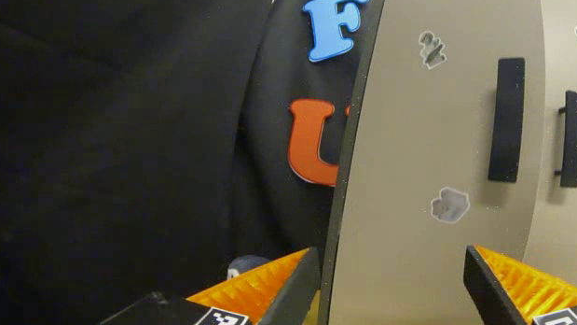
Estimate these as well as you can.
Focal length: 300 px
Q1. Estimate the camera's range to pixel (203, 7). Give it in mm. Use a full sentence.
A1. The camera sees pixel (203, 7) at a depth of 813 millimetres.

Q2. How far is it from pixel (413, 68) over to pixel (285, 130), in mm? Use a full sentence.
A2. Pixel (413, 68) and pixel (285, 130) sit about 726 millimetres from each other.

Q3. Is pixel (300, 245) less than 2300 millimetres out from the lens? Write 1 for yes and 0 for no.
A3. 1

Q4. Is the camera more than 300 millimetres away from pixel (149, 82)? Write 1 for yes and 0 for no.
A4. 1

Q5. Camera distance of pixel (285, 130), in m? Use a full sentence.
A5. The camera is separated from pixel (285, 130) by 1.080 metres.

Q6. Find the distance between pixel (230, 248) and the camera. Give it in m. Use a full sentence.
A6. The camera sees pixel (230, 248) at a depth of 1.068 metres.

